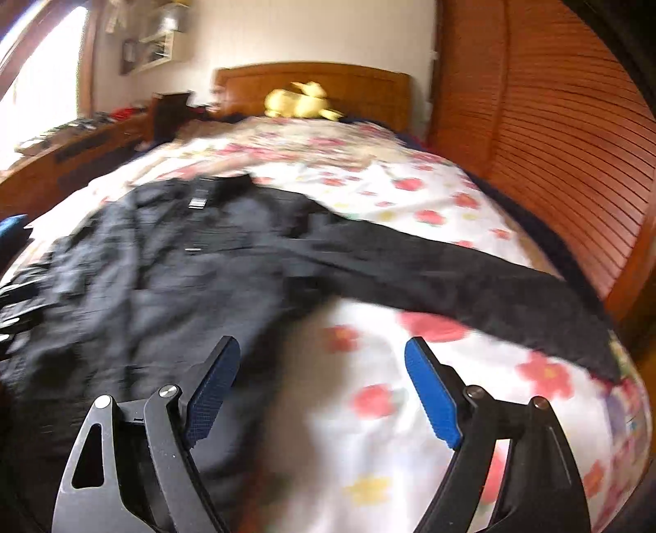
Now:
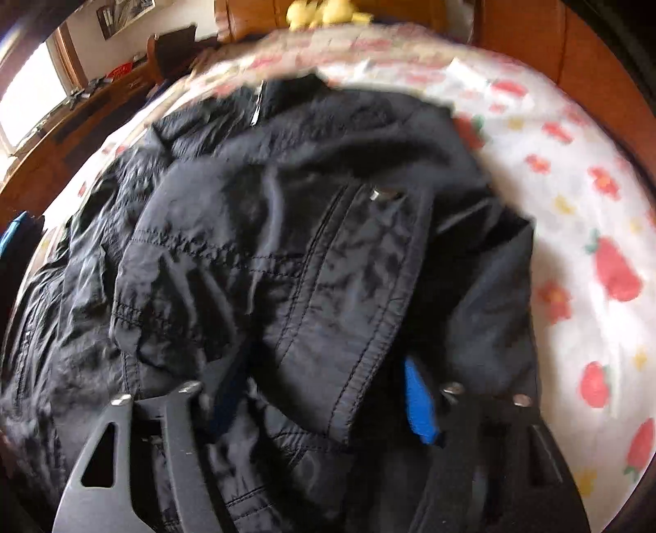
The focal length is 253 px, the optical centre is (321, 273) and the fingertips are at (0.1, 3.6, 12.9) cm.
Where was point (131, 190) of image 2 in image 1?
[106, 235]
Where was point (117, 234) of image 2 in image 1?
[92, 261]
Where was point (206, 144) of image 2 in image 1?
[164, 218]
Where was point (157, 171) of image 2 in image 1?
[126, 229]
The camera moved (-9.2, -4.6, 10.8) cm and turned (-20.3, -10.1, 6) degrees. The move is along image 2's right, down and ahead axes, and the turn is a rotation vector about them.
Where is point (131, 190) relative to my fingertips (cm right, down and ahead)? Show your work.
In image 1: (106, 235)
Lens distortion: too large to triangulate
Estimated depth ≈ 21.0 cm
Right of the camera ≈ -21.1 cm
Down from the camera ≈ -9.3 cm
Offset = (right, down, depth) - fingertips = (-21.1, -9.3, 21.0) - (0.1, 3.6, 12.9) = (-21.2, -12.9, 8.1) cm
Between the fingers? no
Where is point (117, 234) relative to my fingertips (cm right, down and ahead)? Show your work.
In image 1: (92, 261)
Lens distortion: too large to triangulate
Estimated depth ≈ 17.2 cm
Right of the camera ≈ -18.6 cm
Down from the camera ≈ -3.6 cm
Offset = (right, down, depth) - fingertips = (-18.6, -3.6, 17.2) - (0.1, 3.6, 12.9) = (-18.7, -7.2, 4.3) cm
Between the fingers? no
